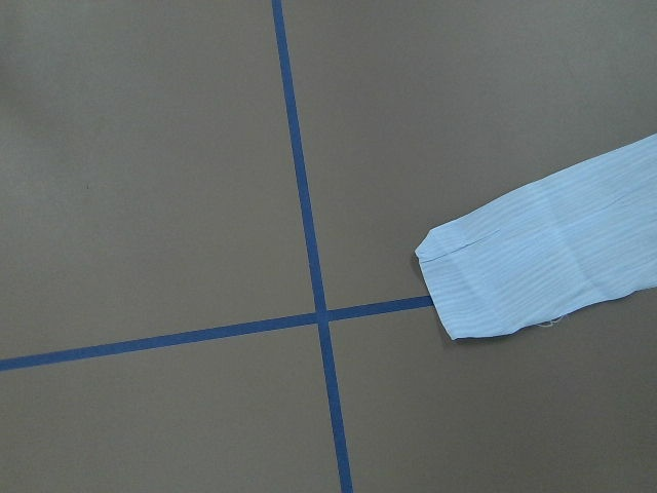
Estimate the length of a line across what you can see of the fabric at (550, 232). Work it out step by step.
Physical span ~ 12.2 cm
Edges: (531, 182), (579, 307)
Span in pixels = sqrt((579 - 531)**2 + (307 - 182)**2) = 134 px
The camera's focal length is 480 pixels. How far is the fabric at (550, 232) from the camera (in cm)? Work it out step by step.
Distance = focal length * physical span / span in pixels = 480 * 12.2 / 134 = 43.7 cm
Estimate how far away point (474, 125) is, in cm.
46.6
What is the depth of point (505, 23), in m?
0.49
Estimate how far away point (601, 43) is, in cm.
47.8
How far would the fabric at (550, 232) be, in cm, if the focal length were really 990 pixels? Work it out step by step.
Distance = focal length * physical span / span in pixels = 990 * 12.2 / 134 = 90.1 cm
